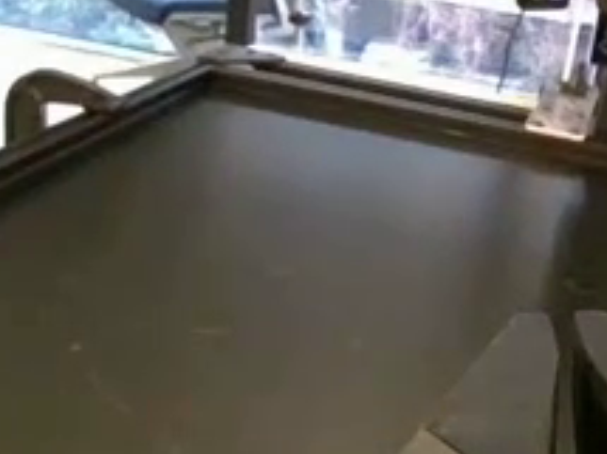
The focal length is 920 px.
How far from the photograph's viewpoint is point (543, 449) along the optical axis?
70mm

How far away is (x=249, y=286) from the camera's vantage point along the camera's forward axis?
1.616 feet

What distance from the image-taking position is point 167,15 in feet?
9.268

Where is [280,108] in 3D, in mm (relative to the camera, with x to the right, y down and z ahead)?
(-16, -99, 770)

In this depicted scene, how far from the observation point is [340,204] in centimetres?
60.1

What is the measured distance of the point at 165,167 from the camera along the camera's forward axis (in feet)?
2.062

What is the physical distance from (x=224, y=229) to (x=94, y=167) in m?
0.117

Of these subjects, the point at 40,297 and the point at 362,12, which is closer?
the point at 40,297

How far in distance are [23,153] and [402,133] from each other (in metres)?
0.289

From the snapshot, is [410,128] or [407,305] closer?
[407,305]

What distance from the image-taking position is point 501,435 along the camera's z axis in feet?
0.233

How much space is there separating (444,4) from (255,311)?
227.2 cm

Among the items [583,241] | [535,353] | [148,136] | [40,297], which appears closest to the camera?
[535,353]

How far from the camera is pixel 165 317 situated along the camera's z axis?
0.461 meters

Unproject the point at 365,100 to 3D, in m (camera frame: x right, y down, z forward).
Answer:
(0.055, -0.108, 0.781)

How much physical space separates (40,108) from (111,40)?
2724 millimetres

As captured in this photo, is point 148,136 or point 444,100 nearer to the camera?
point 148,136

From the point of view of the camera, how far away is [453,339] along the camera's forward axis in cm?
45.8

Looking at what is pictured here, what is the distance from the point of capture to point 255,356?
43.5 cm

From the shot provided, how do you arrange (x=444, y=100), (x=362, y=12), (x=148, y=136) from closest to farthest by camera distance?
(x=148, y=136)
(x=444, y=100)
(x=362, y=12)

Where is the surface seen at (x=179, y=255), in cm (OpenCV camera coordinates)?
(-6.4, 1.5, 51.7)

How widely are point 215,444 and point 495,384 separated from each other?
1.007 ft
